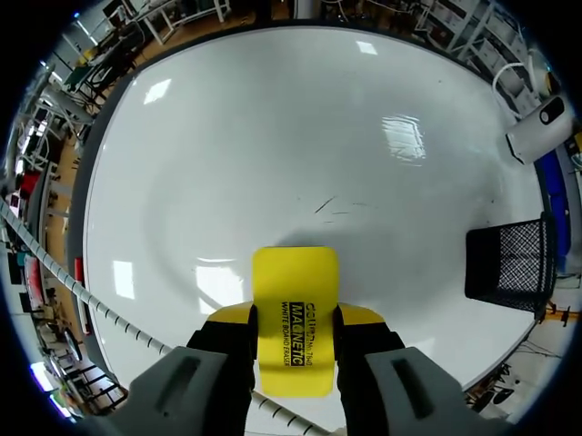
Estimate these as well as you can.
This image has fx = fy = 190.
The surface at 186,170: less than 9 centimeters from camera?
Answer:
Nope
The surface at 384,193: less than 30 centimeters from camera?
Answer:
Yep
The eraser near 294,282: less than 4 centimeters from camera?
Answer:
Nope
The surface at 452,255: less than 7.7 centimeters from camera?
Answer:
Nope
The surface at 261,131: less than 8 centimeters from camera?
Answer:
Nope
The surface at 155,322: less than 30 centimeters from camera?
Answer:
Yep
